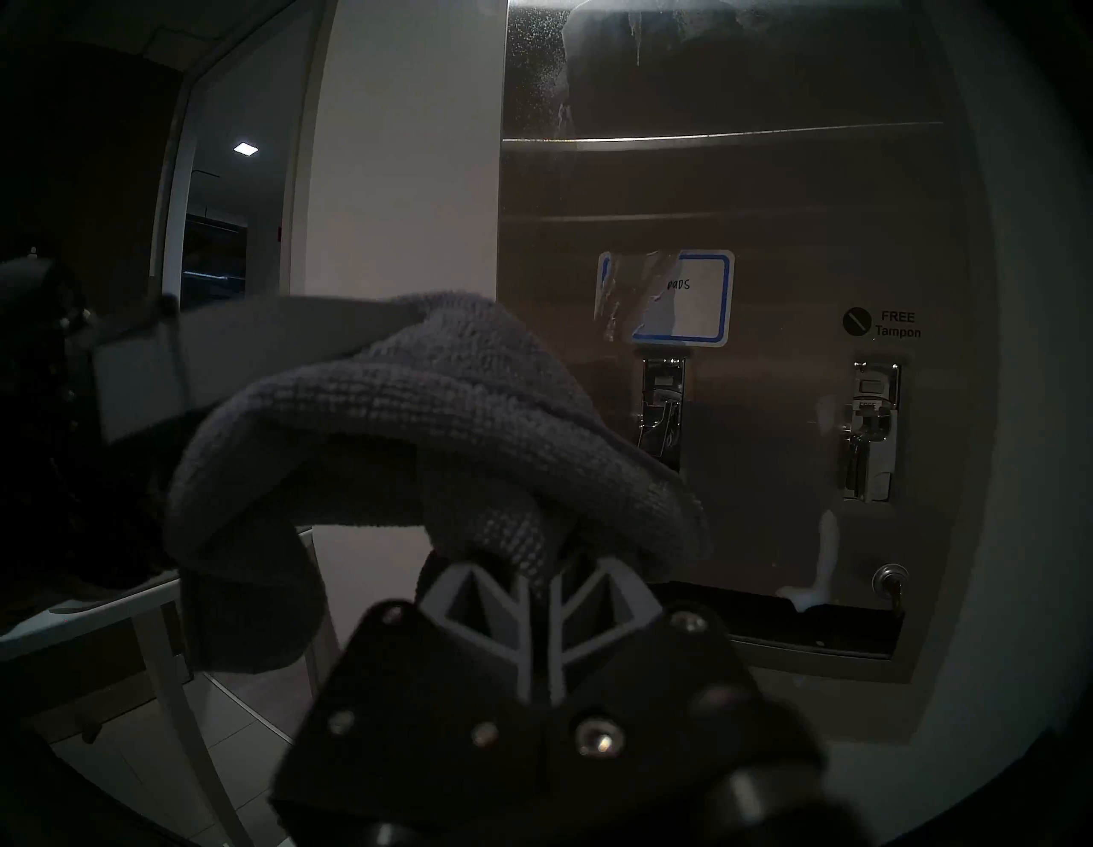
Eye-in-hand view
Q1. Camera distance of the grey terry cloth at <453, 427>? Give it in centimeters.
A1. From the viewpoint of this photo, the grey terry cloth at <453, 427> is 9.0 centimeters away.

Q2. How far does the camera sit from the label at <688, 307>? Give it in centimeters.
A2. The label at <688, 307> is at a depth of 25.2 centimeters.

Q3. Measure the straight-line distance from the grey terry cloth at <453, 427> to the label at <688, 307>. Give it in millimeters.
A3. The distance separating the grey terry cloth at <453, 427> and the label at <688, 307> is roughly 209 millimeters.

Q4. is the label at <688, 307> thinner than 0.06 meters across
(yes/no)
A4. yes

